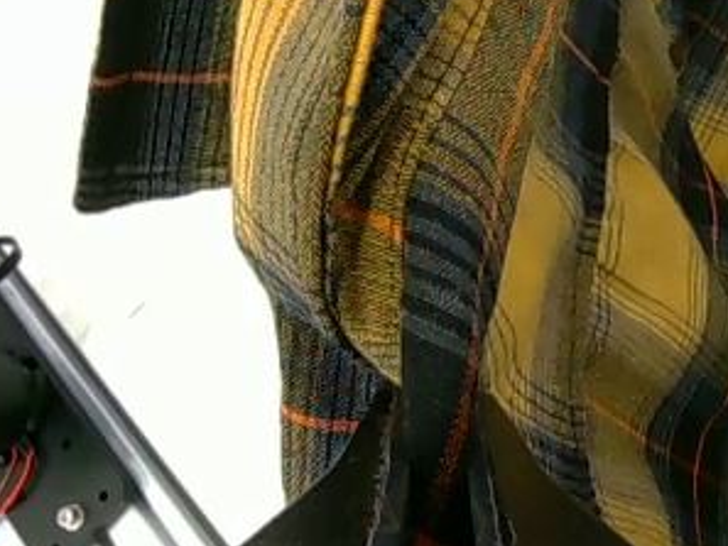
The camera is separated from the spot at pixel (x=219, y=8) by 15.5cm.
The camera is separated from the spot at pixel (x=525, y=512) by 9.5cm.
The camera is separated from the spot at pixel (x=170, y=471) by 52.5cm.
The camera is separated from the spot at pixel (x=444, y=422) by 11.6cm.
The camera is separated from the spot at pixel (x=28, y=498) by 55.1cm.
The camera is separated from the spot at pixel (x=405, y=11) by 11.1cm.
